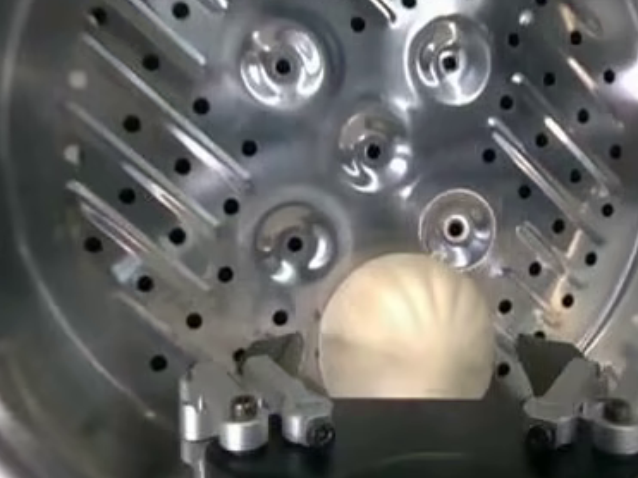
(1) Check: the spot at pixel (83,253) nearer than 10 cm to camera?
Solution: No
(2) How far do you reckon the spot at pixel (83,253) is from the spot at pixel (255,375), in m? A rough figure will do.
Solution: Going straight from the spot at pixel (83,253) to the spot at pixel (255,375) covers 0.10 m.
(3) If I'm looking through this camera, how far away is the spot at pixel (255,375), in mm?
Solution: In camera coordinates, the spot at pixel (255,375) has a depth of 173 mm.
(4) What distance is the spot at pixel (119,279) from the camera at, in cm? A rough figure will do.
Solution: From where the picture was taken, the spot at pixel (119,279) is about 24 cm away.
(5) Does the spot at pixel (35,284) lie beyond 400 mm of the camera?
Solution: No
